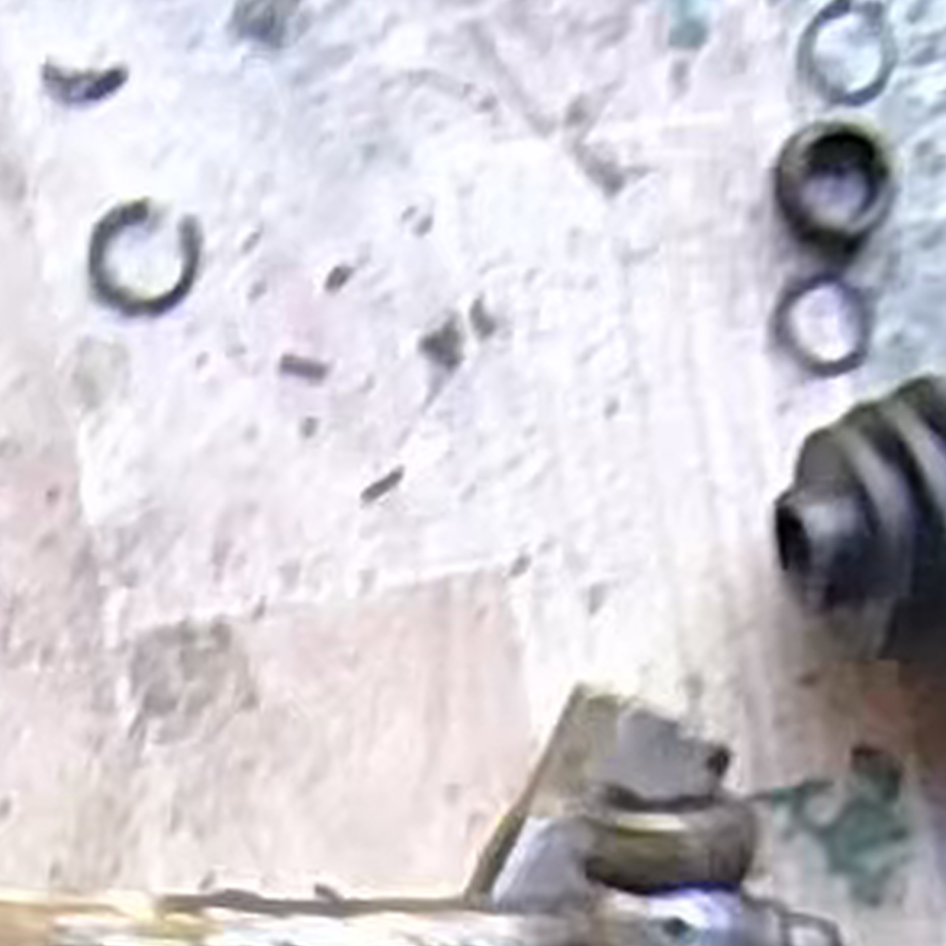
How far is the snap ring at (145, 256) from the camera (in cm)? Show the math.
Endpoints: (84, 256), (204, 256)
Physical span: about 2.9 cm
Span in pixels = 204 - 84 = 120 px
Focal length: about 2270 px
Distance from the camera = focal length * physical span / span in pixels = 2270 * 2.9 / 120 = 54.9 cm
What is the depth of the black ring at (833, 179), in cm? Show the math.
Endpoints: (833, 120), (833, 254)
Physical span: about 3.4 cm
Span in pixels = 254 - 120 = 134 px
Distance from the camera = focal length * physical span / span in pixels = 2270 * 3.4 / 134 = 57.6 cm
